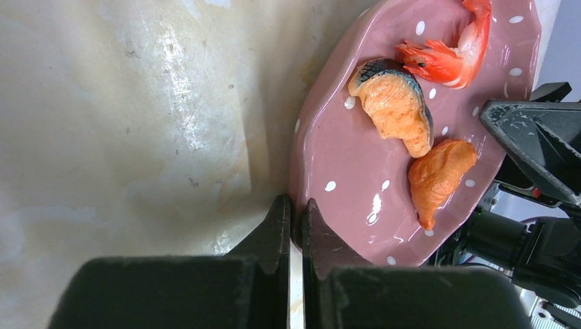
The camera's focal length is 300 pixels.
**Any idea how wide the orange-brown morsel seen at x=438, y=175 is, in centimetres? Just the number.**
3.1

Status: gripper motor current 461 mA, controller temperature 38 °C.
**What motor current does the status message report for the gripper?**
The reported gripper motor current is 461 mA.

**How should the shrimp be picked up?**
Gently, with a light grip.

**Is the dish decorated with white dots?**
Yes, the dish has white dots on it.

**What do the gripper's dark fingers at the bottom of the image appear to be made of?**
They appear to be made of black plastic.

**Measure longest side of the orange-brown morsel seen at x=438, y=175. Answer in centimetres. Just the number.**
5.3

